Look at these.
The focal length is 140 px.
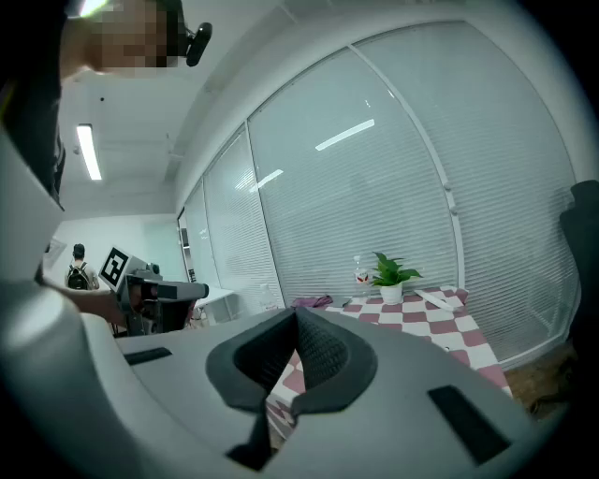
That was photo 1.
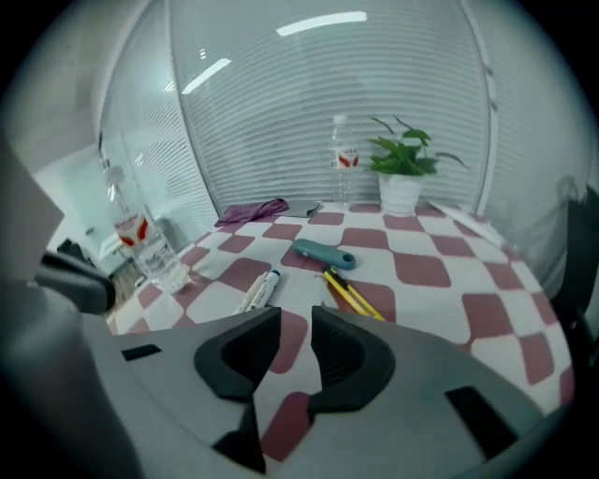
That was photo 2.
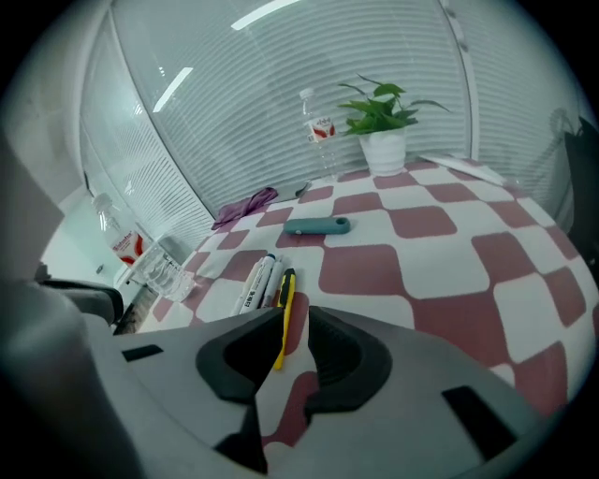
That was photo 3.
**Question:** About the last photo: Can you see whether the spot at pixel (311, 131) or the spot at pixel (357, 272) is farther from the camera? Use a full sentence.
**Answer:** Given the spot at pixel (311, 131) and the spot at pixel (357, 272), the farther one from the lens is the spot at pixel (311, 131).

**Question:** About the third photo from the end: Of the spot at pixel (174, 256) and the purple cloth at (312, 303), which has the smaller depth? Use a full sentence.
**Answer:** Between the spot at pixel (174, 256) and the purple cloth at (312, 303), the lens is nearest to the purple cloth at (312, 303).

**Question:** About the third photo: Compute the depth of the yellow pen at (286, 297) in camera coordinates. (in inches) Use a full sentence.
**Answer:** The z-distance from the camera to the yellow pen at (286, 297) is 5.4 inches.

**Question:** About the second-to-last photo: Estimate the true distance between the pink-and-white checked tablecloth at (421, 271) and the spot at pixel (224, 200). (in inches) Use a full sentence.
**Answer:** The real-world distance between the pink-and-white checked tablecloth at (421, 271) and the spot at pixel (224, 200) is approximately 29.4 inches.

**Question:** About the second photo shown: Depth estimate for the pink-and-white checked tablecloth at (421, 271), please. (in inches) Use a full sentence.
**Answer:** From where the picture was taken, the pink-and-white checked tablecloth at (421, 271) is about 6.4 inches away.

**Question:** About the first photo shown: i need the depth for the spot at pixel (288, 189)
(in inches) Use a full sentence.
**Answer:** The camera is separated from the spot at pixel (288, 189) by 37.2 inches.

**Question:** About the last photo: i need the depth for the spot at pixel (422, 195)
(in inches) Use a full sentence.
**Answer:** The distance from the camera to the spot at pixel (422, 195) is 7.3 inches.

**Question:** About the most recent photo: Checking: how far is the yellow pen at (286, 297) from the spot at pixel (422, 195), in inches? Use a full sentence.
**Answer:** The straight-line distance between the yellow pen at (286, 297) and the spot at pixel (422, 195) is 10.2 inches.

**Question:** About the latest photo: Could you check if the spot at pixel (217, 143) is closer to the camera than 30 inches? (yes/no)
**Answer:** yes

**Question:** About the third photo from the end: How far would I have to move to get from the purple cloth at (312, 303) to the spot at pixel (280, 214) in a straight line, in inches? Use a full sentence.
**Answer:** Measured in 3D, the distance from the purple cloth at (312, 303) to the spot at pixel (280, 214) is 24.5 inches.

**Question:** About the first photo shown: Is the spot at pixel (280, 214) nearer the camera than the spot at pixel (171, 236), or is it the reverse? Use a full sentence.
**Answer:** Comparing how far the spot at pixel (280, 214) and the spot at pixel (171, 236) are from the camera, the nearer is the spot at pixel (280, 214).

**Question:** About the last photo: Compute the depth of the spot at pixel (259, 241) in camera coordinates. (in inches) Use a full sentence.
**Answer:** The spot at pixel (259, 241) lies at roughly 10.3 inches from the camera.

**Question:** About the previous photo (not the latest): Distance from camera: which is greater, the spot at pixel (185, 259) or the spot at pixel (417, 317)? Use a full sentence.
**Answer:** Between the spot at pixel (185, 259) and the spot at pixel (417, 317), the more distant from the lens is the spot at pixel (185, 259).

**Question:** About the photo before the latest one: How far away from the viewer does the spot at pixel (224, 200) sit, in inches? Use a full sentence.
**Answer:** The image puts the spot at pixel (224, 200) at a depth of 24.9 inches.

